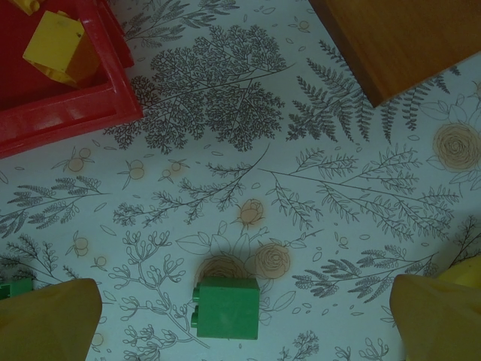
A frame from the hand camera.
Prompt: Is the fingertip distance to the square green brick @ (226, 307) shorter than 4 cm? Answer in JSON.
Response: {"value": false}

